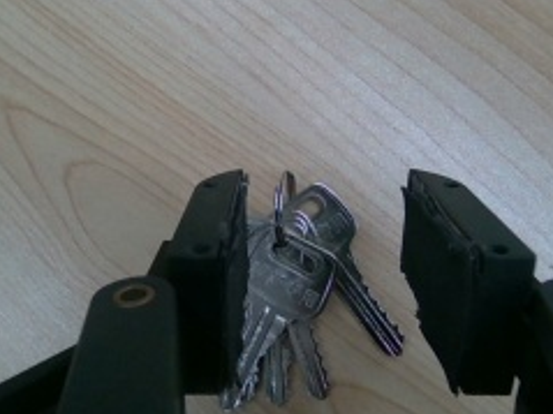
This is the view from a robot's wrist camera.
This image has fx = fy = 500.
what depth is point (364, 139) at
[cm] 14.5 centimetres
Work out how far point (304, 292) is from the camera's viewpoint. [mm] 136 millimetres
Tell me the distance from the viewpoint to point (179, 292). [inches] 2.9 inches
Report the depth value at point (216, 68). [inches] 5.9 inches
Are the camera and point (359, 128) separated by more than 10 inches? no
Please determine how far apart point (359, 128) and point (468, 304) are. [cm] 8.2 centimetres
